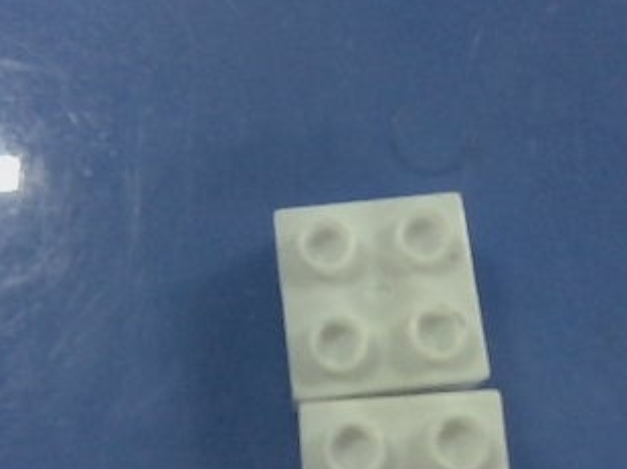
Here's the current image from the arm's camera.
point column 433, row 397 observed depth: 0.146 m
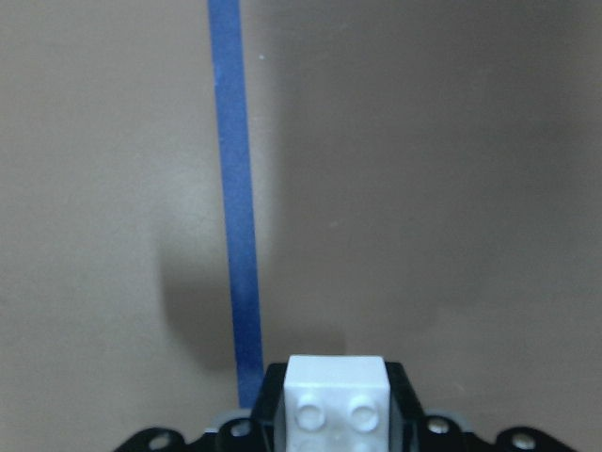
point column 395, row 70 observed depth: 0.151 m
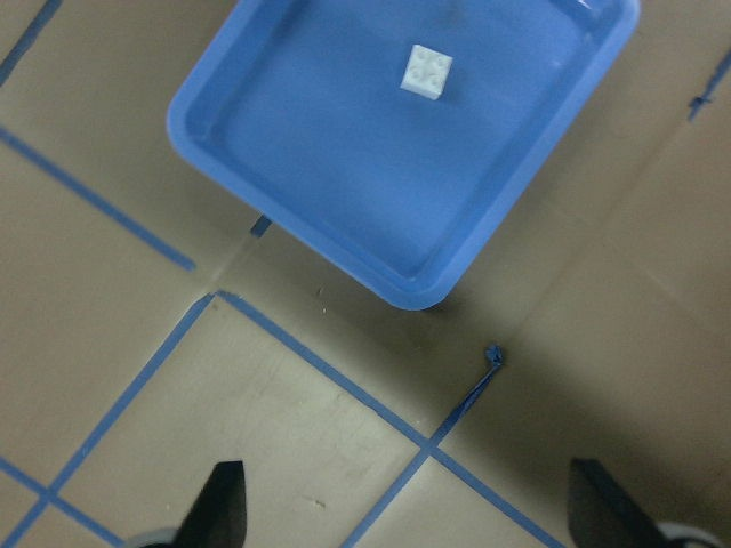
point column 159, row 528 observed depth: 0.472 m
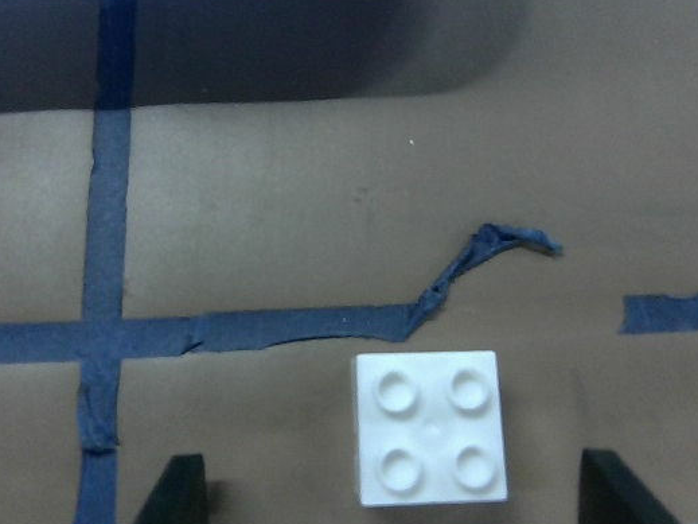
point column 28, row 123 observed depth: 0.170 m
